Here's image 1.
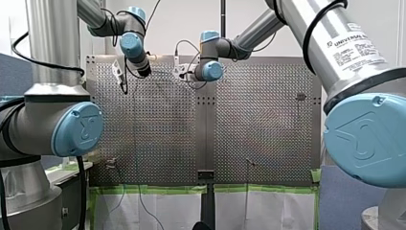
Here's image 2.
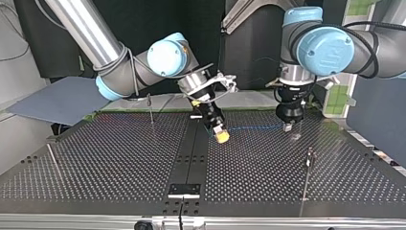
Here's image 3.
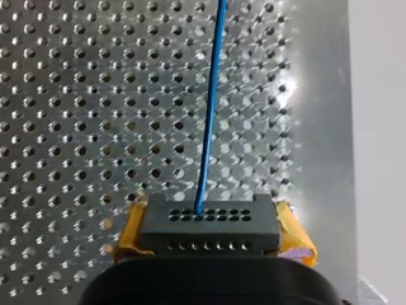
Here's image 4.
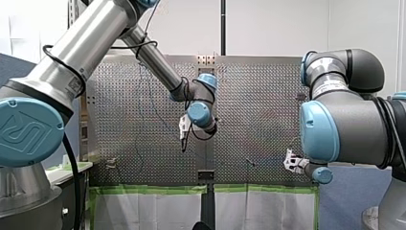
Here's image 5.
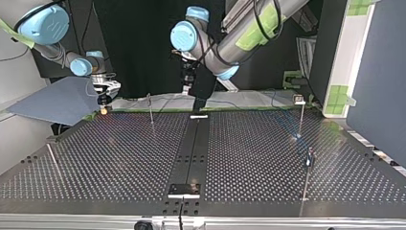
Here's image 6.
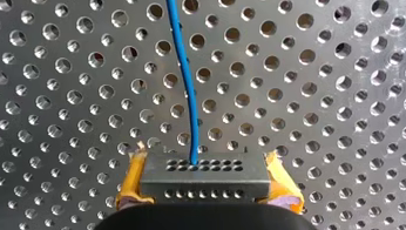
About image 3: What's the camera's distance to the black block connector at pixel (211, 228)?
11.1 cm
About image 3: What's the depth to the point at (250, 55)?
33.3 cm
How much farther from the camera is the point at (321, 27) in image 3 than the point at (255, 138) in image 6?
11.2 cm
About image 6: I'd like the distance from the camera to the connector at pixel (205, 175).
10.9 cm
